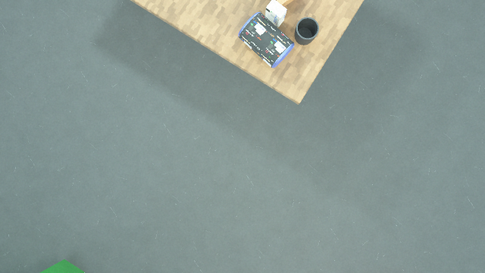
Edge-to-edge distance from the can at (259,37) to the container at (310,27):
12 mm
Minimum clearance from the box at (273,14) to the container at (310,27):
34 mm
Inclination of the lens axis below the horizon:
87 deg
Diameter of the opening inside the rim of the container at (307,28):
44 mm
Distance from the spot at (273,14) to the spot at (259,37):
59 mm
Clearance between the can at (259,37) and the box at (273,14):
6 mm
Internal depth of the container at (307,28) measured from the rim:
67 mm
